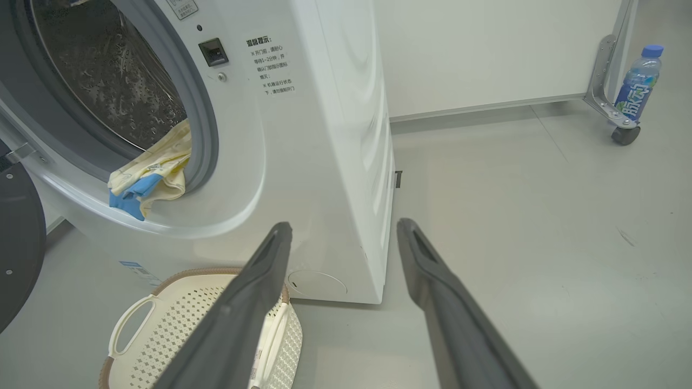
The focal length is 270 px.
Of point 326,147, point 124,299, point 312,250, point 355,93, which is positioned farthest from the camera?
point 124,299

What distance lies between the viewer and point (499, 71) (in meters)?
0.701

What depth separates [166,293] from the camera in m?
0.495

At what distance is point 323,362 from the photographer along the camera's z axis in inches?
17.88

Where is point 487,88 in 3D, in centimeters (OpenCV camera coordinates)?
(40.0, -28.9, 73.3)

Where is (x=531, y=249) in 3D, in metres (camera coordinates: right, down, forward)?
(0.363, 0.111, 0.506)

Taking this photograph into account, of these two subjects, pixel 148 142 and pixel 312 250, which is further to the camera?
pixel 148 142

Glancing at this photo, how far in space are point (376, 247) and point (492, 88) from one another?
59.9 cm

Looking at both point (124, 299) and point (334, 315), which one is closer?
point (334, 315)

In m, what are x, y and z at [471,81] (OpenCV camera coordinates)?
(0.349, -0.305, 0.723)

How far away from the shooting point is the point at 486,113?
87.1cm

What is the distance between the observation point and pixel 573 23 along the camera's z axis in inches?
24.11

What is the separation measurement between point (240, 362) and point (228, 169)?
0.315 metres

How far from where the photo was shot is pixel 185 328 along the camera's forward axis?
1.729 ft

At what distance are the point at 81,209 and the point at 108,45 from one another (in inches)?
11.77

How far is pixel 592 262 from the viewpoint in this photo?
0.460m

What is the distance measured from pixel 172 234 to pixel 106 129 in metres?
0.209

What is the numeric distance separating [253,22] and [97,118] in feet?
1.359

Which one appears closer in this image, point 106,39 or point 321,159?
point 321,159

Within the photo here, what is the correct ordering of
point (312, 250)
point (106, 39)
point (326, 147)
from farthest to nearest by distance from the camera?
point (106, 39), point (312, 250), point (326, 147)

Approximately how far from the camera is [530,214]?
56.3 centimetres

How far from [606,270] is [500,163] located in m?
0.329

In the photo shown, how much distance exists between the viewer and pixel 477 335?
63mm
